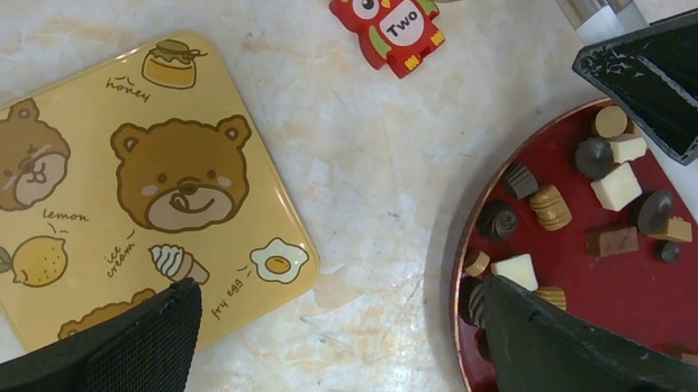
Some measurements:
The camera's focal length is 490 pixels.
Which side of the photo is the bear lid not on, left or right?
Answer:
Right
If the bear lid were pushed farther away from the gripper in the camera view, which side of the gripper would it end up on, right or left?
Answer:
Left
